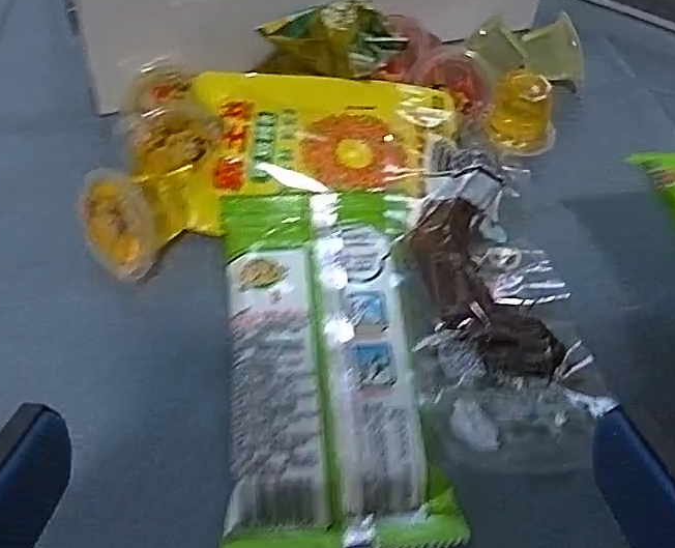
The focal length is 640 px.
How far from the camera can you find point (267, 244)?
0.808ft

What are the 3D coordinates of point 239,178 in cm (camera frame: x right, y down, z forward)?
(-4.1, -4.0, 26.5)

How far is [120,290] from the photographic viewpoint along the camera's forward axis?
0.821ft

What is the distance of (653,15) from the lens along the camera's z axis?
1.354 feet

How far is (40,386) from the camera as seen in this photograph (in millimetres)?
223

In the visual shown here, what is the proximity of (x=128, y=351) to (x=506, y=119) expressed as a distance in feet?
0.712

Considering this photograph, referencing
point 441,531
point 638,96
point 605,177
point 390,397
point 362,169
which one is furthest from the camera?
point 638,96

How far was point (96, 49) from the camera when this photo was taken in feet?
0.907

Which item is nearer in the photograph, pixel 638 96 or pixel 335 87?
pixel 335 87

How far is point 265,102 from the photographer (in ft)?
0.929

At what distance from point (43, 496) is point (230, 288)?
0.144m

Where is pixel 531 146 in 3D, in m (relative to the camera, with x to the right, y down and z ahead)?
(0.103, -0.066, 0.322)

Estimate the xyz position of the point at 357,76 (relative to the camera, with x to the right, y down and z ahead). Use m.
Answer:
(0.010, -0.093, 0.291)

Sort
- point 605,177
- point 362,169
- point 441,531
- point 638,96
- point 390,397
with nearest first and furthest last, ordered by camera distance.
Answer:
1. point 441,531
2. point 390,397
3. point 362,169
4. point 605,177
5. point 638,96

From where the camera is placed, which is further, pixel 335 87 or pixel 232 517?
pixel 335 87

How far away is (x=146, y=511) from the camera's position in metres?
0.202

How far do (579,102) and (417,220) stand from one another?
166mm

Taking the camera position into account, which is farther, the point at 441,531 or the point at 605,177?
the point at 605,177

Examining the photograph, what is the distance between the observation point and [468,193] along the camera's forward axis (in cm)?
26.8

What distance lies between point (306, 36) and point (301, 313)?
0.134 m

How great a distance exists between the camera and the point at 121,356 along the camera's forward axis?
0.234m

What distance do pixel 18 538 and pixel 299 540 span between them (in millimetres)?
117

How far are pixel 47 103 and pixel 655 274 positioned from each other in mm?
328
